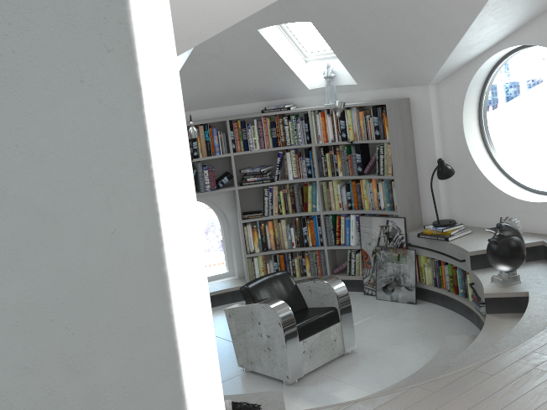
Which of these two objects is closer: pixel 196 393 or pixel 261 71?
pixel 196 393

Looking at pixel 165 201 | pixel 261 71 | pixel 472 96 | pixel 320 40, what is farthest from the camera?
pixel 320 40

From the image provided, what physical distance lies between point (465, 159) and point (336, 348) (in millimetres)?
2400

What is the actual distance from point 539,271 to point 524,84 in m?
31.6

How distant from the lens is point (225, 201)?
858cm

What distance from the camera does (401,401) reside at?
4.04 meters

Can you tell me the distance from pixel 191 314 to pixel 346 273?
571 cm

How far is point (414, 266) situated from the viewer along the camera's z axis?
7550 mm

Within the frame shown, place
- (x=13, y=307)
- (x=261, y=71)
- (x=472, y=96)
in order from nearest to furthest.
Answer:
(x=13, y=307) → (x=472, y=96) → (x=261, y=71)

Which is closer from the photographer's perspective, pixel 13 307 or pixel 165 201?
pixel 13 307

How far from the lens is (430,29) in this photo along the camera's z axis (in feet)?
20.5

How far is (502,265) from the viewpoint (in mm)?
6088

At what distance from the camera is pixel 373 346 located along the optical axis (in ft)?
21.8

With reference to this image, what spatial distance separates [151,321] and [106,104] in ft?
2.54

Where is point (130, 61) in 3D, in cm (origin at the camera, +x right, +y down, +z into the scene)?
(-49, -49, 253)

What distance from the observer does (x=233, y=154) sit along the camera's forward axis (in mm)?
8165

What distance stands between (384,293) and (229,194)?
211cm

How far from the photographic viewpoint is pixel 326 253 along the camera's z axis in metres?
8.28

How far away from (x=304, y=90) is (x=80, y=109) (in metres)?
5.92

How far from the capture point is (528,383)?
13.2ft

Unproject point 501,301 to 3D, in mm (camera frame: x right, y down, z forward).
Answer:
(1835, 774, 6032)

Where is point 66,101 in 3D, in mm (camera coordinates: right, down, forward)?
(-669, -335, 2406)

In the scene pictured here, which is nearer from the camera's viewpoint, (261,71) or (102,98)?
(102,98)
